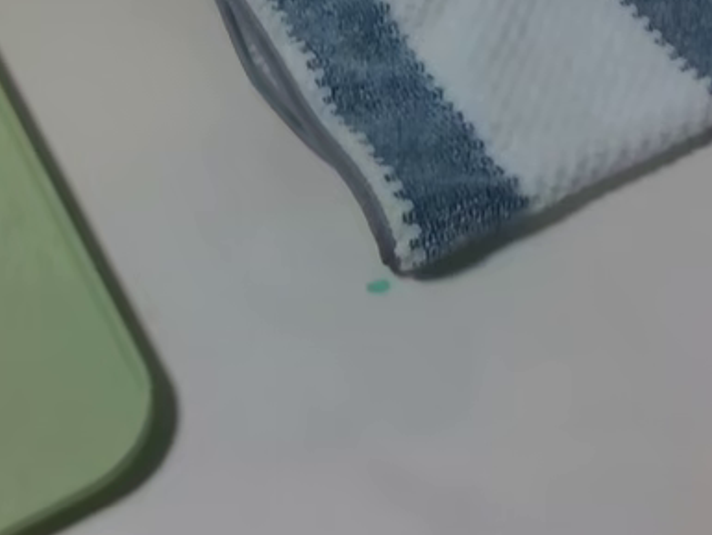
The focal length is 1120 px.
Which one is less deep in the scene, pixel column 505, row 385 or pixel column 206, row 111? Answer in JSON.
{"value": "pixel column 505, row 385"}

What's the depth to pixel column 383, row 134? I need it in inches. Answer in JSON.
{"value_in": 17.0}

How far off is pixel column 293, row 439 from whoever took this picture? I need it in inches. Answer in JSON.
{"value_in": 15.4}

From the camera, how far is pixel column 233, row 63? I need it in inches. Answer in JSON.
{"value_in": 19.0}

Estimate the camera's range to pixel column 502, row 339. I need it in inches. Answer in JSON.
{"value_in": 16.0}

